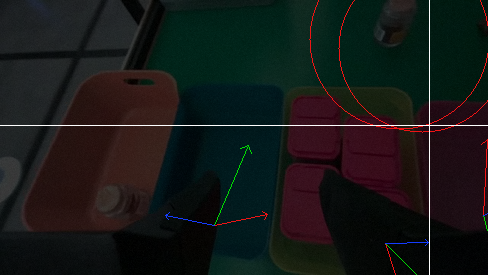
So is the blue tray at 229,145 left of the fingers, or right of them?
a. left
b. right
a.
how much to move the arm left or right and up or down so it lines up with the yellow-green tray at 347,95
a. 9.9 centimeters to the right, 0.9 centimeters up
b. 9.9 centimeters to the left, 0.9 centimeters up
a.
